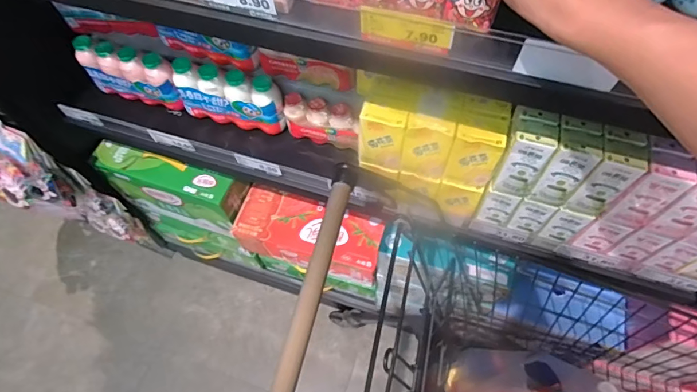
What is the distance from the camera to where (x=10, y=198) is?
83.4 centimetres

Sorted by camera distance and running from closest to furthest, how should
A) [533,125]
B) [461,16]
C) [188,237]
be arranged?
[461,16], [533,125], [188,237]

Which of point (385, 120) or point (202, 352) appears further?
point (202, 352)

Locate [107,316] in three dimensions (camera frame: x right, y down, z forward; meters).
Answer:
(-0.769, 0.383, 1.309)

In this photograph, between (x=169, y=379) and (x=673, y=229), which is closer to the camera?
(x=673, y=229)

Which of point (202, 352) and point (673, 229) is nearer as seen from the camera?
point (673, 229)

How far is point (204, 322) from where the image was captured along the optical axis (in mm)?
1333

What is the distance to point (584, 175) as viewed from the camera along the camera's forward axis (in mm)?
513

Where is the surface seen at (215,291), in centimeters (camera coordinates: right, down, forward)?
(-45.4, 32.7, 139.7)

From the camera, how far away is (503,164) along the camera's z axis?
552mm

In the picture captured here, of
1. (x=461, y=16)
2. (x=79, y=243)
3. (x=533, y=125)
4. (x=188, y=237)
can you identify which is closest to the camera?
(x=461, y=16)

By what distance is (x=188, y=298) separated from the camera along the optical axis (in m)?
1.365

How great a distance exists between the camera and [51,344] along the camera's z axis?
130.3cm

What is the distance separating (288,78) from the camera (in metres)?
0.747

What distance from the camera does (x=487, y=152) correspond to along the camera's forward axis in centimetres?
54.8

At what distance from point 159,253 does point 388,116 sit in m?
1.140

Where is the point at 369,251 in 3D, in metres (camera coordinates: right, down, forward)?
(0.048, 0.124, 0.919)

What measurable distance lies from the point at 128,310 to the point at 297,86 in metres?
1.013

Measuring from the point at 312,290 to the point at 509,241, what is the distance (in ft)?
1.247

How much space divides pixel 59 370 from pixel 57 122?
822 mm

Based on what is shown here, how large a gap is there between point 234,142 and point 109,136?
286 millimetres

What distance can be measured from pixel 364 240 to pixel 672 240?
55.7cm

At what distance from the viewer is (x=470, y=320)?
2.966 feet
